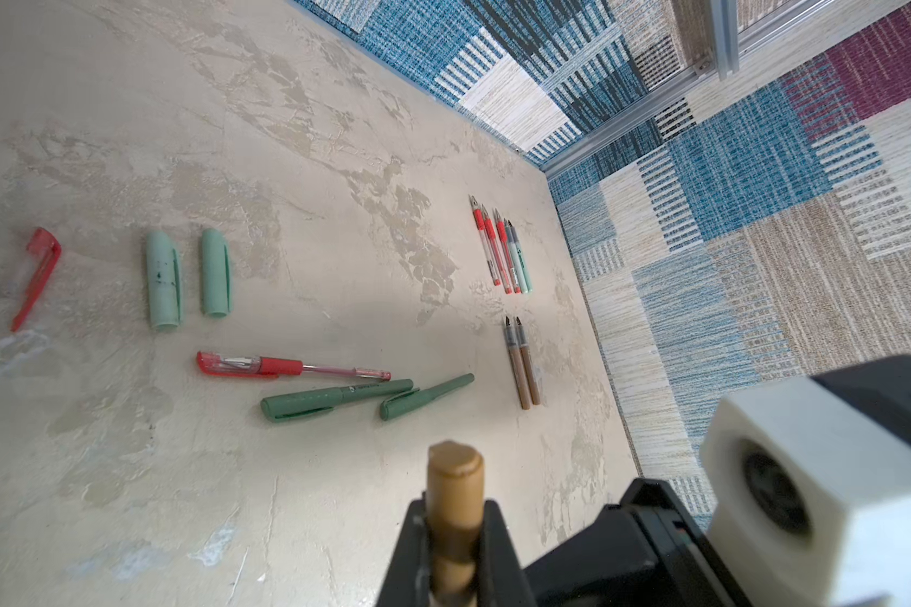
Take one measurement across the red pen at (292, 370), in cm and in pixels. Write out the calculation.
Real size ≈ 14.5 cm
Endpoints: (197, 362), (389, 379)
Size in pixels = √((389 - 197)² + (379 - 362)²) = 193 px
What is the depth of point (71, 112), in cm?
22.2
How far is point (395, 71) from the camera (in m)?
0.52
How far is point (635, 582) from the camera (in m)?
0.12
